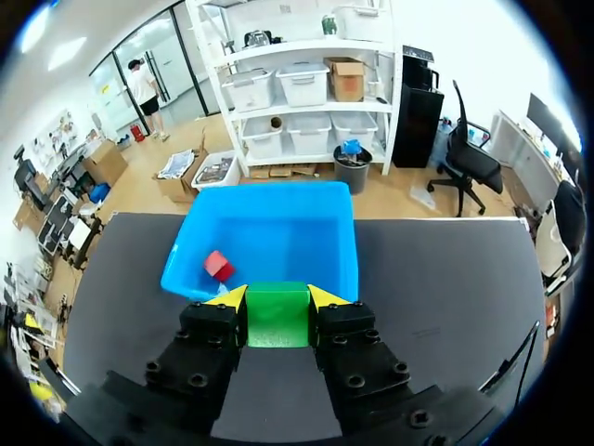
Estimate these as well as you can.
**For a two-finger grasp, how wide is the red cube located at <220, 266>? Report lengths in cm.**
4.0 cm

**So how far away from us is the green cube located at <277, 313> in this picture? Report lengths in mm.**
92 mm

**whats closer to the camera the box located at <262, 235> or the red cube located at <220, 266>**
the red cube

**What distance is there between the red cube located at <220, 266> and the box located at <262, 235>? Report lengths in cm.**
8.2 cm

